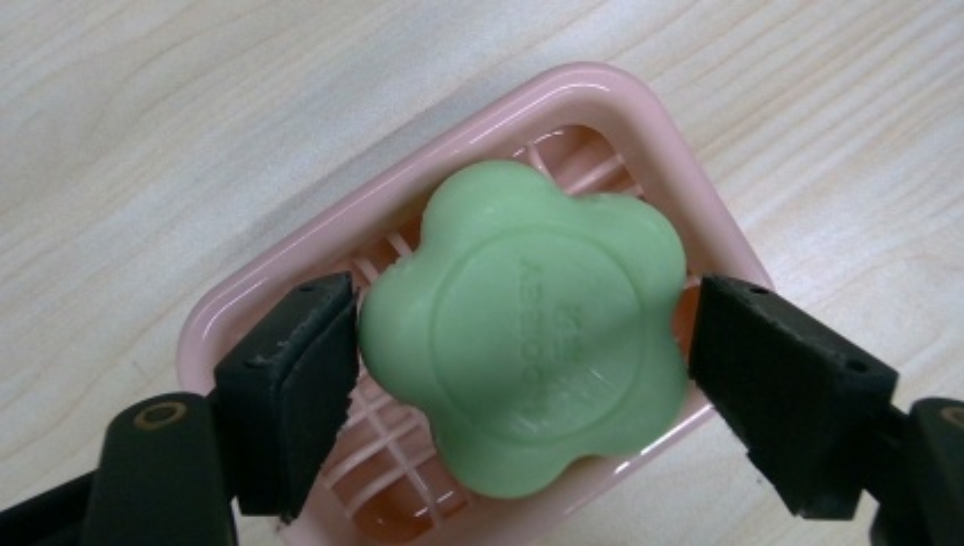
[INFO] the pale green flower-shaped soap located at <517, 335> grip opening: 0.057 meters
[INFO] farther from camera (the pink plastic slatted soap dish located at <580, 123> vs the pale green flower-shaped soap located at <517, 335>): the pink plastic slatted soap dish
